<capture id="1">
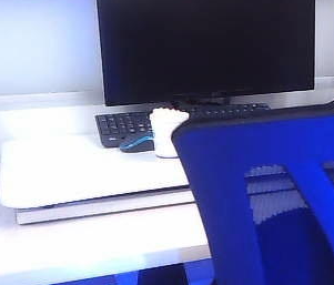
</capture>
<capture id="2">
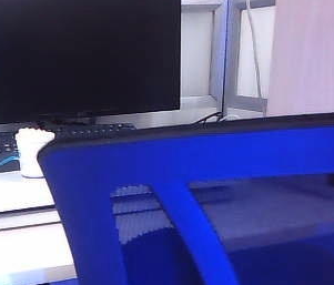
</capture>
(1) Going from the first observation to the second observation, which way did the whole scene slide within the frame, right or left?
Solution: left
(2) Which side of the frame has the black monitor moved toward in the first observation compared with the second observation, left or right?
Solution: right
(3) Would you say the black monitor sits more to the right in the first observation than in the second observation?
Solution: yes
